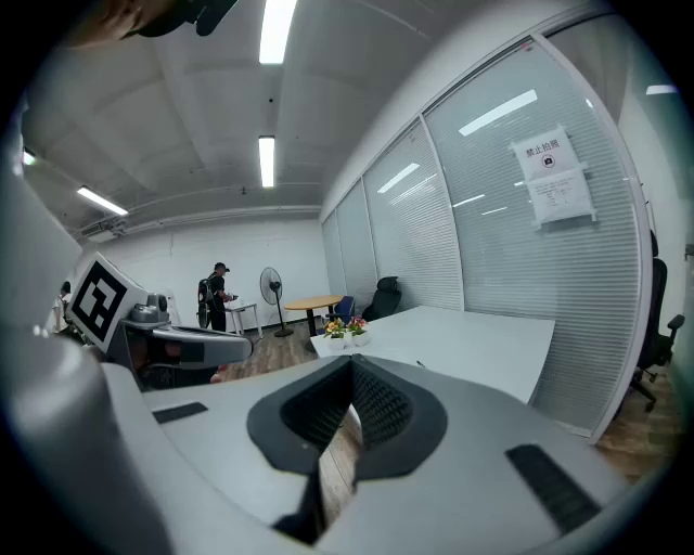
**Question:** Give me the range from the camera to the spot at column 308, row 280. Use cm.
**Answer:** 375.2

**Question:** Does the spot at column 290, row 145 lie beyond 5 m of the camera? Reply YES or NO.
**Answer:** NO.

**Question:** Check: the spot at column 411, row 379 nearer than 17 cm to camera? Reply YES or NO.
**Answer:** YES.

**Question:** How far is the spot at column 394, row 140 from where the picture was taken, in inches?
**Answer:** 53.1

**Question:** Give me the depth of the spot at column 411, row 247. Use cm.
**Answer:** 145.0

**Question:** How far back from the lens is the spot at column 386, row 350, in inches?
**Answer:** 28.1

